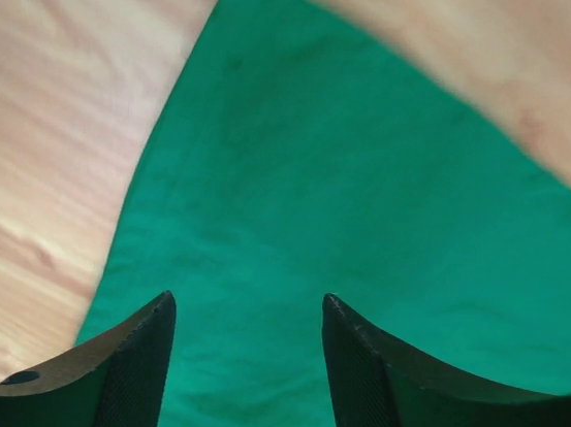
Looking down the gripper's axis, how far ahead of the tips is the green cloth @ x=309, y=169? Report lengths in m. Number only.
0.086
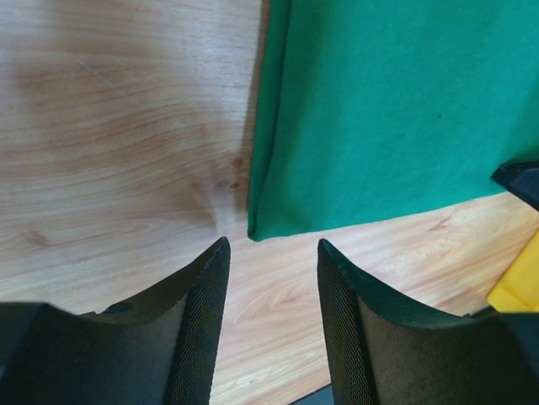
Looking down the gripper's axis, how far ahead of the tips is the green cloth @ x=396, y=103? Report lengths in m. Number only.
0.045
